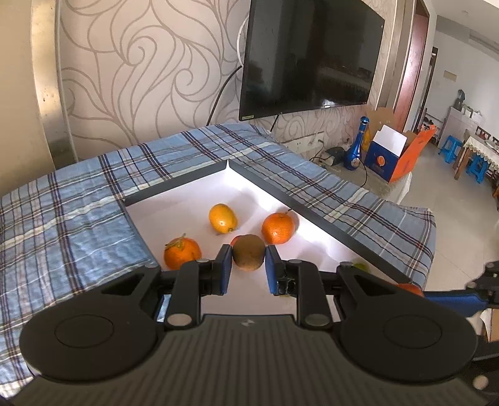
Prompt: A robot must reject the incorrect claim about distance to the camera. Which does it reject: the brown kiwi is nearer or the television is nearer?
Response: the television is nearer

Prompt: Taking image rows numbered from the top, is the row of the television minus the row of the blue bottle at pixel x=357, y=147 negative or positive?
Response: negative

Prompt: If both were the same real size, which would look bigger in the photo: the yellow fruit at pixel x=223, y=218 or the blue bottle at pixel x=357, y=147?
Response: the yellow fruit

Prompt: If tape were laid horizontally from the left edge of the picture, which would it reach only using more tape, the yellow fruit at pixel x=223, y=218 or the television?
Response: the television

Prompt: If the brown kiwi were nudged slightly to the left in the image, would the gap between it and the blue bottle at pixel x=357, y=147 in the photo shrink?
Response: no

Prompt: If the robot turns its camera a little to the left, does the orange box at pixel x=393, y=156 move toward the middle of the view?
Response: no

